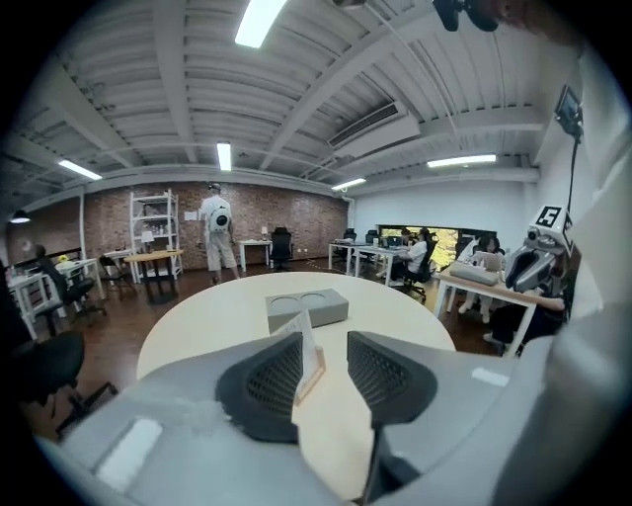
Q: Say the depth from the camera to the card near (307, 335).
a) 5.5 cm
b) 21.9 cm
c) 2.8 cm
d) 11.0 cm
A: b
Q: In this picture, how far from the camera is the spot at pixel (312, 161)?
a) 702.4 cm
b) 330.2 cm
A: b
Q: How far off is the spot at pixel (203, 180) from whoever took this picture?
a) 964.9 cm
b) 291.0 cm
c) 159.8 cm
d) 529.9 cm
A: b
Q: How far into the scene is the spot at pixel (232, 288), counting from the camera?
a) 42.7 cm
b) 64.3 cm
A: b
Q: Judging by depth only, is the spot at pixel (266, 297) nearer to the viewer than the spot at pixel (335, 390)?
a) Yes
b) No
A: b
